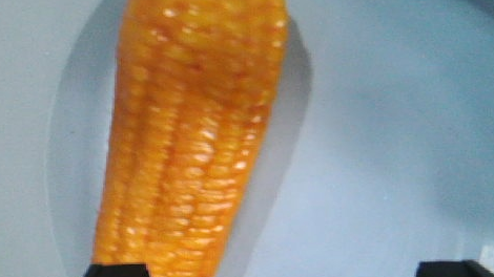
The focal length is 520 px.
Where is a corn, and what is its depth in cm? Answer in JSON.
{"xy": [203, 41], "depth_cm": 12.6}
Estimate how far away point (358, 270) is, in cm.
16.8
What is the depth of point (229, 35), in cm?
12.5
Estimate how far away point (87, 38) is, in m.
0.189
